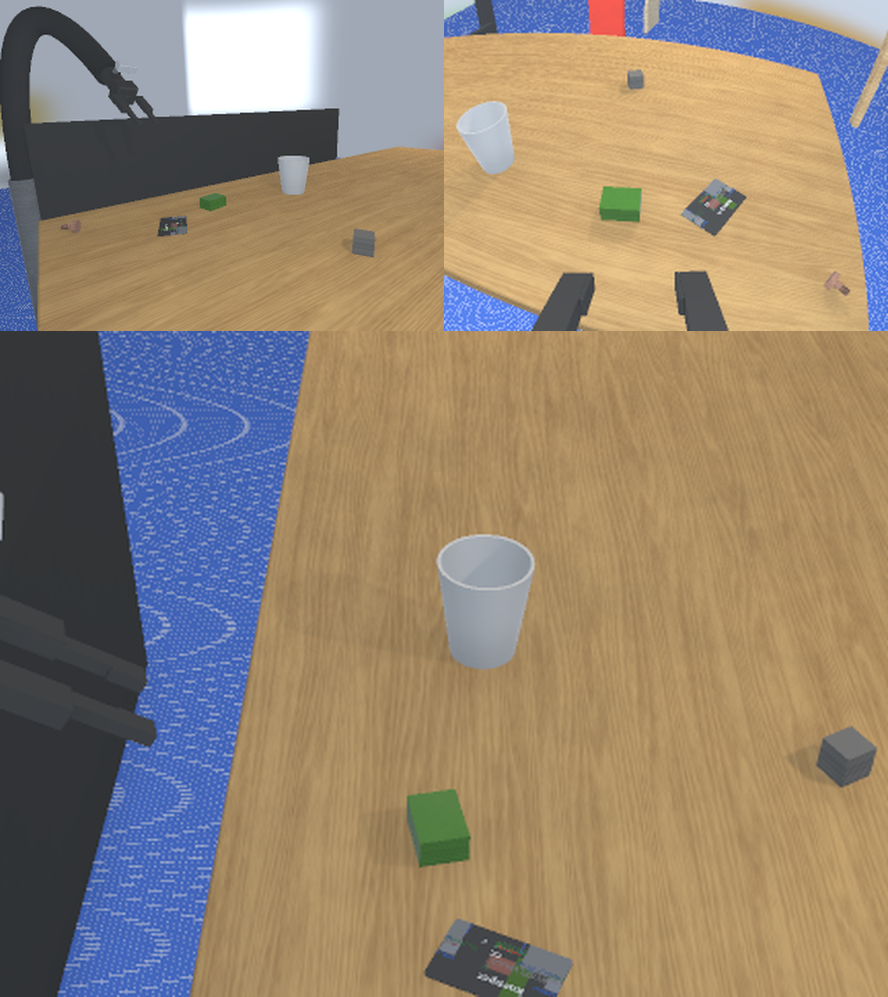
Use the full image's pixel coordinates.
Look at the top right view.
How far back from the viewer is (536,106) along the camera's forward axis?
1.876 ft

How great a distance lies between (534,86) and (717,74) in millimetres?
405

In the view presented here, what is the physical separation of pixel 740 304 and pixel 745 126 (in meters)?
0.332

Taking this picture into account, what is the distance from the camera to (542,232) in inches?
14.63

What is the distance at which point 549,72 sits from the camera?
67.7 centimetres

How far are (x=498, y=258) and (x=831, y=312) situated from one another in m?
0.407

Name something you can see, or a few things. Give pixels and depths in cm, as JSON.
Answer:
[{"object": "card", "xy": [713, 206], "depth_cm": 41.7}, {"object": "cube", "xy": [635, 79], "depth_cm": 61.1}, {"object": "block", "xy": [621, 204], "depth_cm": 38.1}, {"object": "cup", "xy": [492, 140], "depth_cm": 39.4}]

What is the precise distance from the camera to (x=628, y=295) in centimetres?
32.0

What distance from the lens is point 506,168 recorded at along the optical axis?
1.463 ft

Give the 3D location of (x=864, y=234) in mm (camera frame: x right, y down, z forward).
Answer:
(1029, 329, 1391)

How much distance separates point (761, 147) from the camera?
51.6 centimetres

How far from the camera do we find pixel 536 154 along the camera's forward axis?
1.560 ft

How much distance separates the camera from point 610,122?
0.540 meters

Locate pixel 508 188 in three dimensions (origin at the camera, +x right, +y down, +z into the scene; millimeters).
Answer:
(-229, 29, 420)
